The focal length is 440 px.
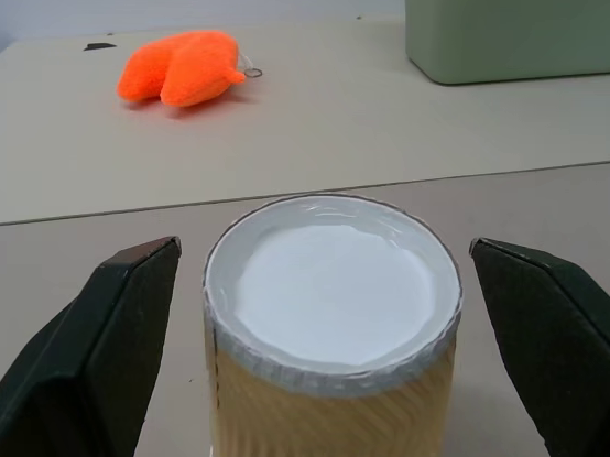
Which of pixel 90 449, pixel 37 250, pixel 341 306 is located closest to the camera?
pixel 90 449

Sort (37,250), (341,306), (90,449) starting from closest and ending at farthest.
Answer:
(90,449) → (341,306) → (37,250)

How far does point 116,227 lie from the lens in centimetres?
23.3

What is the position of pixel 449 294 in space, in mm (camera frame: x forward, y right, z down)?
(83, 27, 12)

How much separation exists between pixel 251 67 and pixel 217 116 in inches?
4.49

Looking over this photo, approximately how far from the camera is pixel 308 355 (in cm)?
7.5

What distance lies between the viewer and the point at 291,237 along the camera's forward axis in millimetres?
100

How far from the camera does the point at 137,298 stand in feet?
0.24

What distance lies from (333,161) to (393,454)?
22.0cm

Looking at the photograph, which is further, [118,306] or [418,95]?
[418,95]

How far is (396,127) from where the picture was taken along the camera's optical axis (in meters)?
0.32

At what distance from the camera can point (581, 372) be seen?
0.219 feet

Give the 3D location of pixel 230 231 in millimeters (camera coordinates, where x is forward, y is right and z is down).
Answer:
(98, -17, 1)

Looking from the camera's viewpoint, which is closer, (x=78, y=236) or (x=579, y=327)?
(x=579, y=327)

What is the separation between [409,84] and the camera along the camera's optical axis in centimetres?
39.2

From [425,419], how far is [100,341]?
0.206 ft

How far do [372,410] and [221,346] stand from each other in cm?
2.9

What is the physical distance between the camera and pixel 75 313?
2.52 inches

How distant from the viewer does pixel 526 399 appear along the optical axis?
0.08 metres

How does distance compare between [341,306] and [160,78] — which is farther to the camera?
[160,78]

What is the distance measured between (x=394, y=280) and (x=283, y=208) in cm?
3.2

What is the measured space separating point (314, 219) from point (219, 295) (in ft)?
0.10

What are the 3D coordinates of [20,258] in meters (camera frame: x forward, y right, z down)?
(0.213, -0.144, 0.015)
